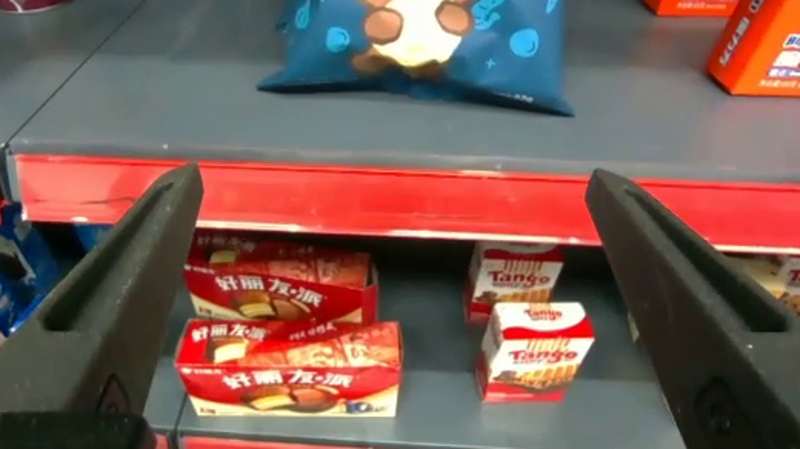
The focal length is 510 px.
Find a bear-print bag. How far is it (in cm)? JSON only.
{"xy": [420, 17], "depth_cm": 29.1}
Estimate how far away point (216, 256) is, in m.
0.642
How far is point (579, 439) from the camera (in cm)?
59.2
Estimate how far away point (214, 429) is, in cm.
58.9
